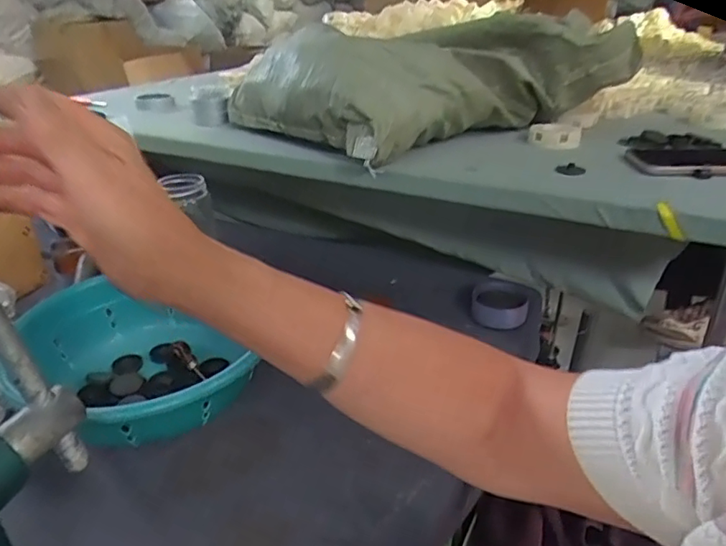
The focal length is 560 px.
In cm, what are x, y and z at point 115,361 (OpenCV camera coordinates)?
(-28.3, 10.1, 63.7)

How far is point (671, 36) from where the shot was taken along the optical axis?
1579 mm

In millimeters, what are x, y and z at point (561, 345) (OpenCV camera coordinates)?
(403, 147, 1140)

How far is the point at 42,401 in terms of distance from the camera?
12.13 inches

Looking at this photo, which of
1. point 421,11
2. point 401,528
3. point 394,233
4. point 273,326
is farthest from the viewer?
point 421,11

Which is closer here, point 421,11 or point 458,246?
point 458,246

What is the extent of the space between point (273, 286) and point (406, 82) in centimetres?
43.4

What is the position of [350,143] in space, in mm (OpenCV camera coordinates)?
(-14, -148, 638)

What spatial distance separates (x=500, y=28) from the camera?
2.456 ft

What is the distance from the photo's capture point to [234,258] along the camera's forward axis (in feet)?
0.979

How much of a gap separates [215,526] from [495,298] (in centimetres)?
42.7

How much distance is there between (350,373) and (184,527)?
0.763ft

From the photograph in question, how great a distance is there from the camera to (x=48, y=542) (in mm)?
434

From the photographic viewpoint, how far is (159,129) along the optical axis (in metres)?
1.051

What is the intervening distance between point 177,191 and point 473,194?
1.255ft

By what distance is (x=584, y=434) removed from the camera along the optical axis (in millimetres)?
283

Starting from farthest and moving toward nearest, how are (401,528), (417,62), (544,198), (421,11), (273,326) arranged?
(421,11), (417,62), (544,198), (401,528), (273,326)

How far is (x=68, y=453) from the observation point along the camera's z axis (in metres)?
0.324

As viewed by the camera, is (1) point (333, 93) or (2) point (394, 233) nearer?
(1) point (333, 93)

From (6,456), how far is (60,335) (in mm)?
364

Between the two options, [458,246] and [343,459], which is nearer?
[343,459]

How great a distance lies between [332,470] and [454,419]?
195 millimetres

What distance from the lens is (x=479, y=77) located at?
0.748 m
